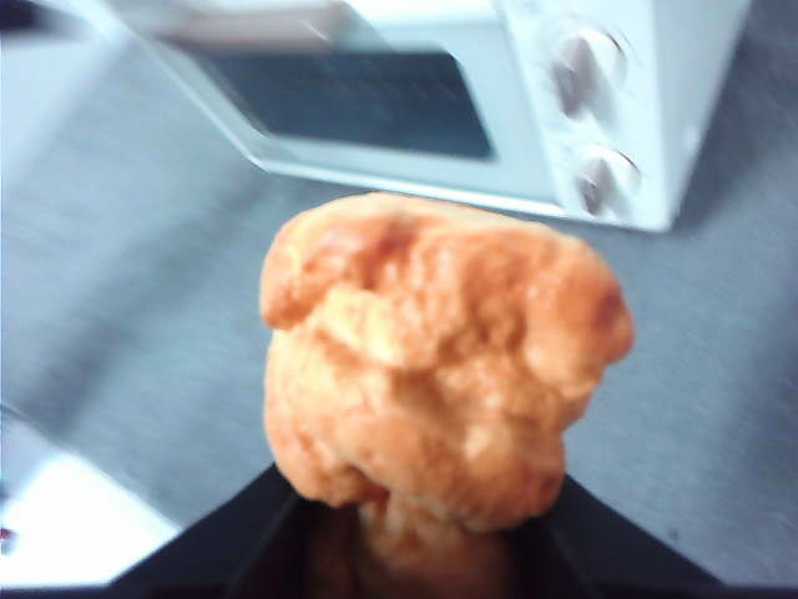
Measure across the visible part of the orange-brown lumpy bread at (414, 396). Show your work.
Actual span ≈ 4.6 cm
Endpoints: (266, 396), (591, 396)
Apparent span = 591 − 266 = 325 px
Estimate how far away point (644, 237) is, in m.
0.368
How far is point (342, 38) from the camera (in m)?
0.310
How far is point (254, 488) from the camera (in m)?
0.089
